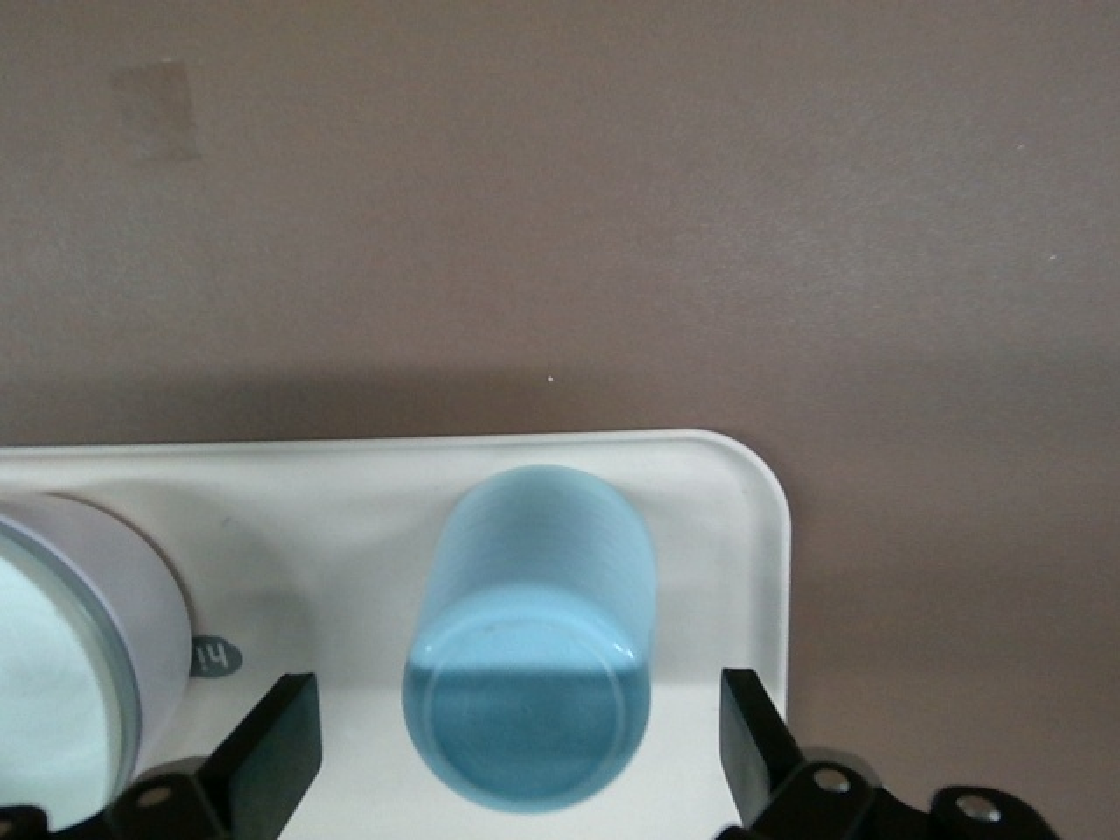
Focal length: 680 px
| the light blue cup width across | 5.2 cm |
